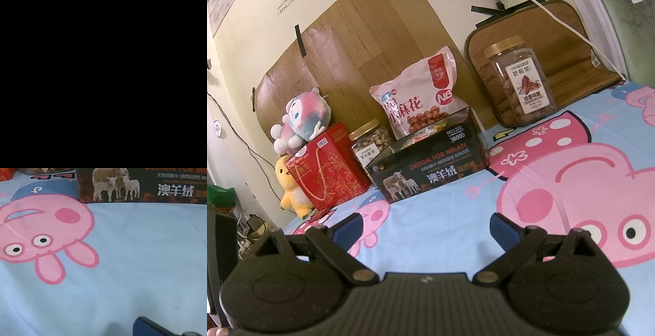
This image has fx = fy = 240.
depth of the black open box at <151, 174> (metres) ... 0.272
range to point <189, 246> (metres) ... 0.232
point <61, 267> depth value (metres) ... 0.210
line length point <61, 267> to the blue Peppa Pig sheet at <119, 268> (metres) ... 0.053
